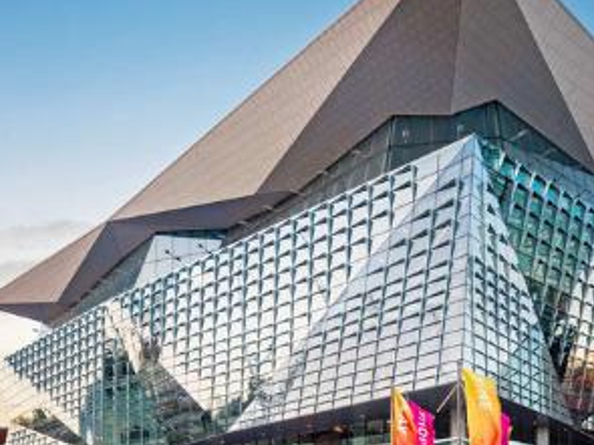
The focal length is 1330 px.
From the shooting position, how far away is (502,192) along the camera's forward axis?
8004cm

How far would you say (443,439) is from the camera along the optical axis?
7426 centimetres

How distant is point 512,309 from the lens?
7905 cm

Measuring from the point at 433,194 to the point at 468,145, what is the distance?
3498 mm

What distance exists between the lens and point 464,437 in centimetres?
7284

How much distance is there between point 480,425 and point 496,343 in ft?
109

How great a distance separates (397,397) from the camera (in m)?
49.2

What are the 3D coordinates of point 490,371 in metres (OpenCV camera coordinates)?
(10.88, 8.43, 75.47)

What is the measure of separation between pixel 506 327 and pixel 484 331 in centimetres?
304

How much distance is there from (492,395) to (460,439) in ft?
91.8

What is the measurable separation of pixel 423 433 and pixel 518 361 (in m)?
31.2

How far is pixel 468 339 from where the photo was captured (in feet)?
242

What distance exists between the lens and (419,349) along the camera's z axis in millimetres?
76568

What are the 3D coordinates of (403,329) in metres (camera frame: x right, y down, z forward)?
(6.24, 6.28, 78.25)

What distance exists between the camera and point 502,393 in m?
77.1

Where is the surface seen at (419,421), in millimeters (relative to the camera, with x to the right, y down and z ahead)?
(4551, 7413, 49401)

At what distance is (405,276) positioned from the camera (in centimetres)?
7900
